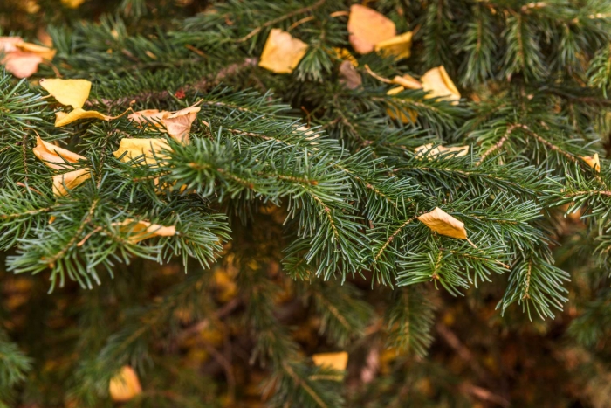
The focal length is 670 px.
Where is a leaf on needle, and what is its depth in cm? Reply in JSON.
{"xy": [68, 91], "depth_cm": 56.6}
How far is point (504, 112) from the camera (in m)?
0.64
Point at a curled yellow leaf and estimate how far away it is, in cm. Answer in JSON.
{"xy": [144, 230], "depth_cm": 46.1}
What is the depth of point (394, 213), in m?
0.52
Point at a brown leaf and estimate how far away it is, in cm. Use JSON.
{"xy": [368, 28], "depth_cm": 68.9}
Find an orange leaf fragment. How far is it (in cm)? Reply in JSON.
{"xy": [443, 224], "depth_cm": 49.7}
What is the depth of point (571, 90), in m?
0.66
